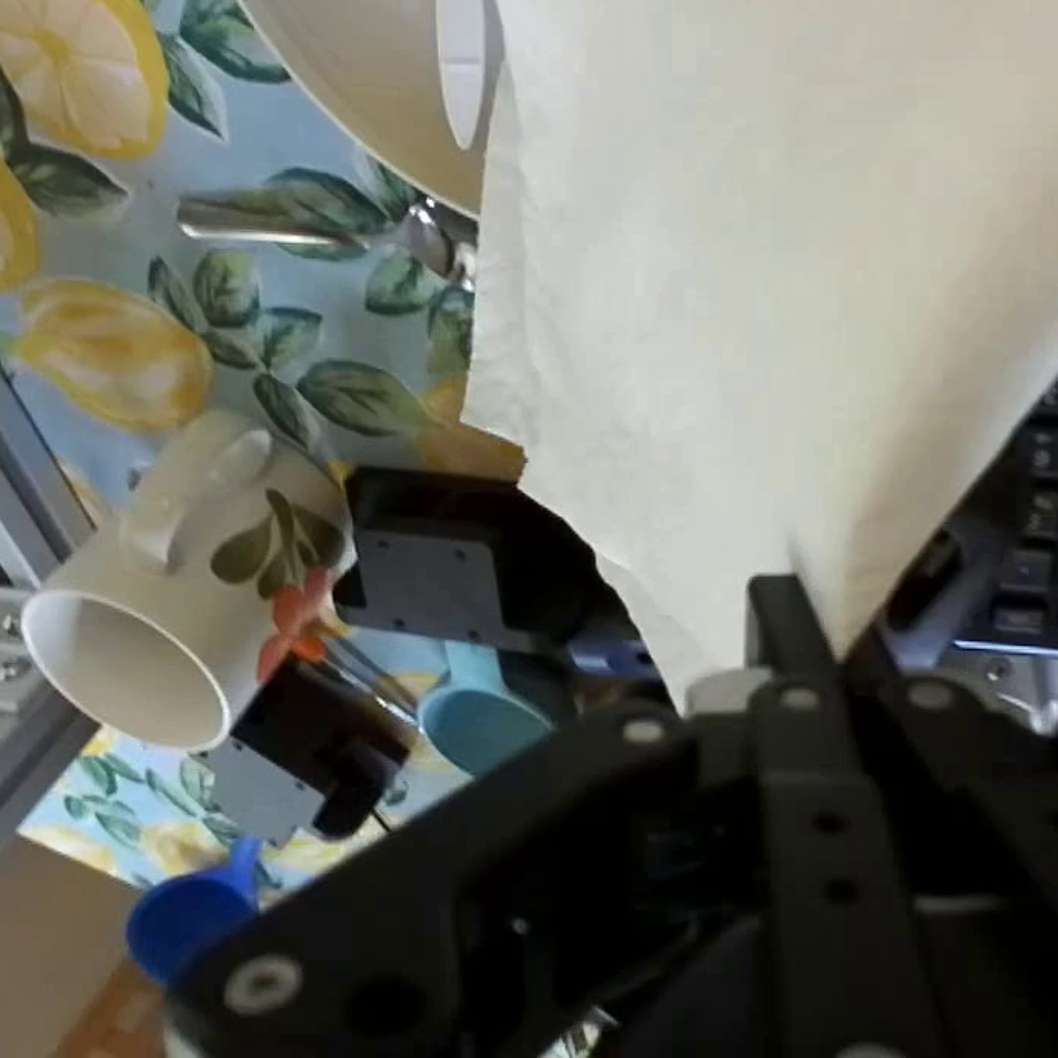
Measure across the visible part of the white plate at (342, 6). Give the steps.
Real size ~ 4.0 cm
Edges: (318, 102), (435, 15)
Apparent size = sqrt((435 - 318)**2 + (102 - 15)**2) = 146 px
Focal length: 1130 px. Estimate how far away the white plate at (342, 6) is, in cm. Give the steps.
Distance from the camera = focal length * real size / apparent size = 1130 * 4.0 / 146 = 31.0 cm
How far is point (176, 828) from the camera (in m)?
0.72
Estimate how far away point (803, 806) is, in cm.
10.0
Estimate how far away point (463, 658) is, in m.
0.45
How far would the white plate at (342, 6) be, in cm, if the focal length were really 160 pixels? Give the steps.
Distance from the camera = focal length * real size / apparent size = 160 * 4.0 / 146 = 4.4 cm
